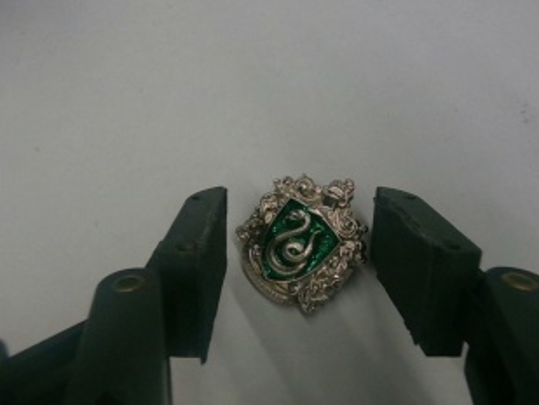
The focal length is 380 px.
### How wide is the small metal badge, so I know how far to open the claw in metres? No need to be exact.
0.03

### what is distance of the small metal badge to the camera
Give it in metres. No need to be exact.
0.10

